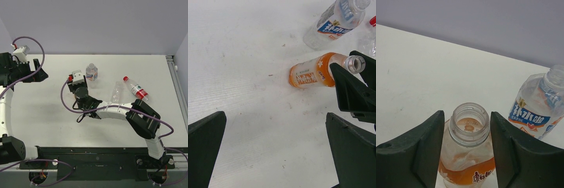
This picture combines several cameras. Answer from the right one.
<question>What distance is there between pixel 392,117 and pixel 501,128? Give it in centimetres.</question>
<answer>That's roughly 32 centimetres.</answer>
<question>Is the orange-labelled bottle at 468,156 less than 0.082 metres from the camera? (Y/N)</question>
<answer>N</answer>
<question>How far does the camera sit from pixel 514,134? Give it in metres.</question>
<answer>That's 0.09 metres.</answer>
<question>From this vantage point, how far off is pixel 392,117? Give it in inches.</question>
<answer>It's 14 inches away.</answer>
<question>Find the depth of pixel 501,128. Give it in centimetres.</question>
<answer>Somewhere near 10 centimetres.</answer>
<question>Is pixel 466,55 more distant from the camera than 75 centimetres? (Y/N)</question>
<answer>N</answer>
